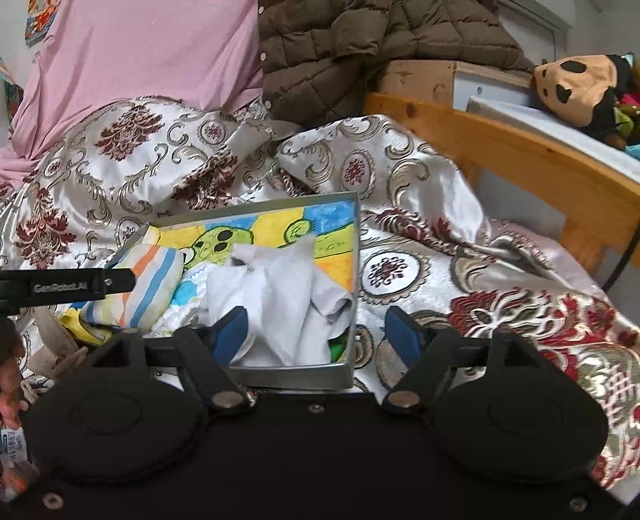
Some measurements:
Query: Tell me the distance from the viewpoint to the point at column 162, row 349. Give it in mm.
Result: Estimated at 76 millimetres.
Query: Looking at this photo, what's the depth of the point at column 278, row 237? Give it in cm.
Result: Depth: 35 centimetres.
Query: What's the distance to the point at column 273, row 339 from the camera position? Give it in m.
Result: Approximately 0.19 metres.
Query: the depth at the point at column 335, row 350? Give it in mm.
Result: Looks like 192 millimetres.
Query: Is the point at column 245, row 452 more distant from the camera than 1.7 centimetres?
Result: yep
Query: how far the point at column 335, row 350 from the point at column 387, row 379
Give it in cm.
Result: The distance is about 4 centimetres.
